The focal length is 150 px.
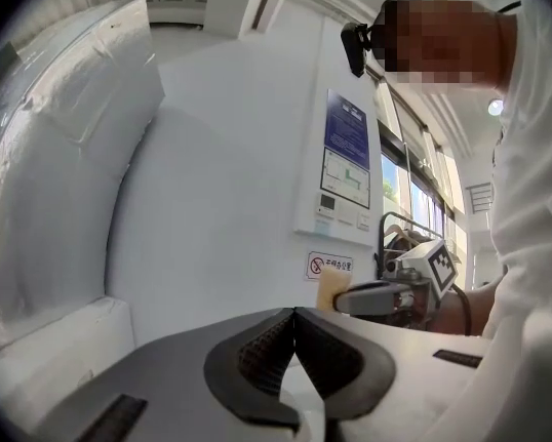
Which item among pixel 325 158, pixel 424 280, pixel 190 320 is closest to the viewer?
pixel 424 280

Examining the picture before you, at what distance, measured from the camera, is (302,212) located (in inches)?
21.99

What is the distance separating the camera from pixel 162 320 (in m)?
0.384

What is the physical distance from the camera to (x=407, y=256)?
0.195m

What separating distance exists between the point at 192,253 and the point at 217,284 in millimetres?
124

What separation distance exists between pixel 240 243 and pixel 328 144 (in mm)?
582

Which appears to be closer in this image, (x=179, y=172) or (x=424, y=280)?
(x=424, y=280)

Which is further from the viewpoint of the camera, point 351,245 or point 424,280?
point 351,245

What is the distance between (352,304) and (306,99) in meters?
0.907

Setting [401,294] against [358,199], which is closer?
[401,294]

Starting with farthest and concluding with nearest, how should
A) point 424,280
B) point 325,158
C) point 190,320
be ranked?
point 325,158, point 190,320, point 424,280

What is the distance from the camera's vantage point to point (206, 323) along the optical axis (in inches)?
17.00

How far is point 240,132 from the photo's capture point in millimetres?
552

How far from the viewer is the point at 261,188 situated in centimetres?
55.3

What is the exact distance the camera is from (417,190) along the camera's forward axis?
1.598 m

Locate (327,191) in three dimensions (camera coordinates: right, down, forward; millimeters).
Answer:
(211, -124, 607)

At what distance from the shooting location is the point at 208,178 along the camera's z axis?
0.497m

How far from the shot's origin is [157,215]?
0.428m

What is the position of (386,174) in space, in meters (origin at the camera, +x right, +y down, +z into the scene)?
(1.211, -0.533, 1.436)

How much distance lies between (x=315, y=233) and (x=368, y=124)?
0.856 m

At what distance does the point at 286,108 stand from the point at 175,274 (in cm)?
80.1

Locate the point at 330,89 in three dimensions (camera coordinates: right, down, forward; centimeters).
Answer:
(31.0, -80.7, 74.6)

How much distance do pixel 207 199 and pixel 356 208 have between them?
610mm
